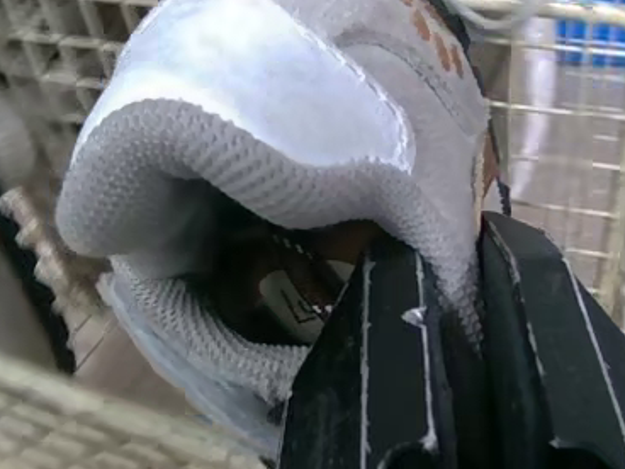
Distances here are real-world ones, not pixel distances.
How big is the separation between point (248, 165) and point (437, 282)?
0.03 metres

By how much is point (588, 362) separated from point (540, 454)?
0.034 ft

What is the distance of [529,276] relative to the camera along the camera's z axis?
2.88 inches

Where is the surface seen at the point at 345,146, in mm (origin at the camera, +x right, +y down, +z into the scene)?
(3, -9, 71)

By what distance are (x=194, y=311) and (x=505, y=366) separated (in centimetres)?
4.2

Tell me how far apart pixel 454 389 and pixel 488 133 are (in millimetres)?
43

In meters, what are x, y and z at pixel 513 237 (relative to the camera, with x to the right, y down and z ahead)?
(0.025, 0.000, 0.083)

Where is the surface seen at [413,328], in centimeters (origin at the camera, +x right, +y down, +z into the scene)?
(1.0, 0.9, 6.6)

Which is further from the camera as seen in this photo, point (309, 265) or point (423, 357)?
point (309, 265)

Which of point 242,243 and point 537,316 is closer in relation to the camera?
point 537,316

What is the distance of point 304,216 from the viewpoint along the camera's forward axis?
0.07m

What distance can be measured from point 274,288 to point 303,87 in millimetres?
31

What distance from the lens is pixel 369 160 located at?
0.234ft

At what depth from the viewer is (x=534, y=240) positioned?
82 mm

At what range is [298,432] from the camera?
0.209 ft

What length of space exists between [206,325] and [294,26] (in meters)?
0.04

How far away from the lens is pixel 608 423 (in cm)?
5.8

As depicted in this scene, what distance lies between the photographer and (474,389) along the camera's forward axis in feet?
0.24

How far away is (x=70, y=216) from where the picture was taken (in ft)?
0.26

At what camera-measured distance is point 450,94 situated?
0.09 metres
